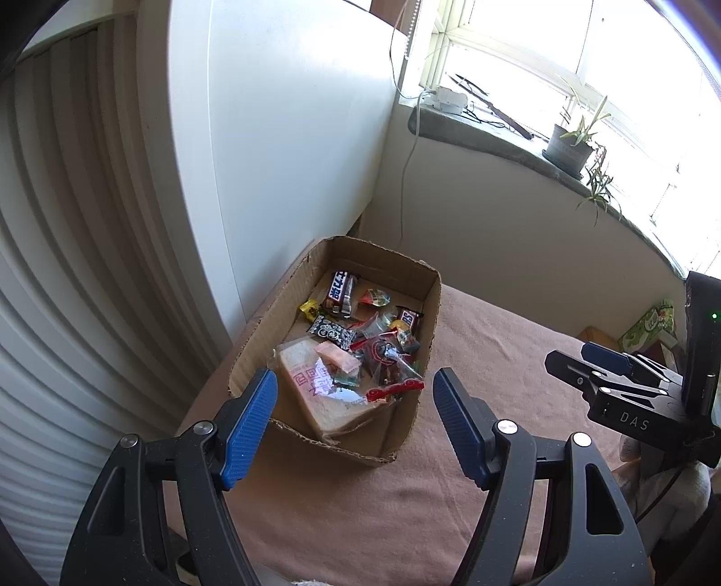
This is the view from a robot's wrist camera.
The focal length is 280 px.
* **viewer distance to the white cabinet panel located at (280, 149):** 263 millimeters
* **the desk located at (495, 360) compared to the spot at pixel (403, 531), nearer:** The spot at pixel (403, 531)
* **lens-to-spot at pixel (257, 492) distance:** 214 millimeters
* **the desk located at (495, 360) ↔ the spot at pixel (384, 244) distance:** 631 millimeters
